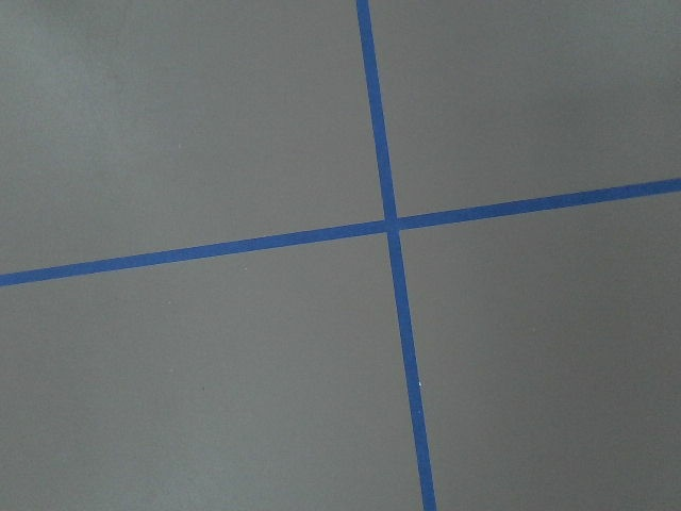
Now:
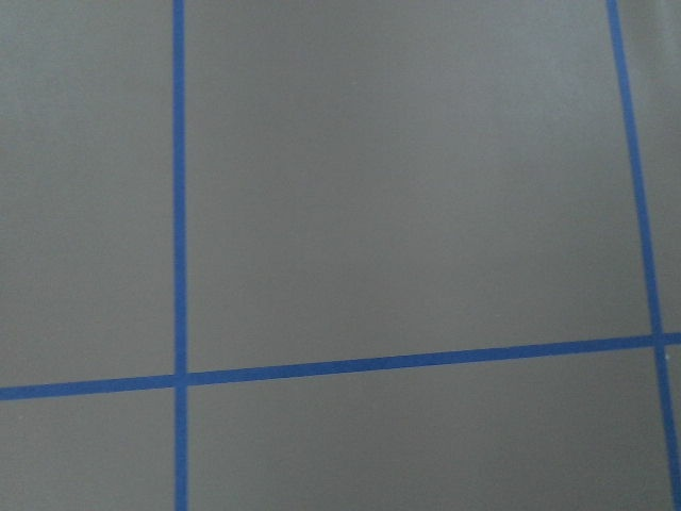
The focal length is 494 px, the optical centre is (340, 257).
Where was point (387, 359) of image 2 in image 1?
[603, 192]
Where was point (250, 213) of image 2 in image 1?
[443, 51]
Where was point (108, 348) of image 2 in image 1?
[313, 201]
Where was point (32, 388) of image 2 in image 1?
[246, 243]
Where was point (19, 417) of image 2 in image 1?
[238, 271]
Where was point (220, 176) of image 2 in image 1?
[408, 14]
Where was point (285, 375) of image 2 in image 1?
[493, 216]
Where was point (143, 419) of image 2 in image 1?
[354, 267]
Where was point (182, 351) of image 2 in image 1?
[386, 199]
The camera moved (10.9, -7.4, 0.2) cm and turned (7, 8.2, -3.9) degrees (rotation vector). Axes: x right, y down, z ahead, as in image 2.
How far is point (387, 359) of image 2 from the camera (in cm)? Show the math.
Same point in image 1: (603, 192)
Lens distortion: small
With the camera's turn undone = (603, 192) rotated by (-7, -8.2, 3.9) degrees = (518, 269)
Parallax in x = 518 - 387 = 131 px
Pixels from centre = 518 - 340 = 178 px
Depth = (focal length * move right - pixels from centre * move ahead) / parallax = (494 * 10.9 - 178 * 0.2) / 131 = (5384.6 - 35.6) / 131 = 5349 / 131 = 40.8 cm
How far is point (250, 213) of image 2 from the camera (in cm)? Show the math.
Same point in image 1: (443, 51)
Lens distortion: small
With the camera's turn undone = (443, 51) rotated by (-7, -8.2, 3.9) degrees = (379, 127)
Parallax in x = 379 - 250 = 129 px
Pixels from centre = 379 - 340 = 39 px
Depth = (focal length * move right - pixels from centre * move ahead) / parallax = (494 * 10.9 - 39 * 0.2) / 129 = (5384.6 - 7.8) / 129 = 5376.8 / 129 = 41.7 cm
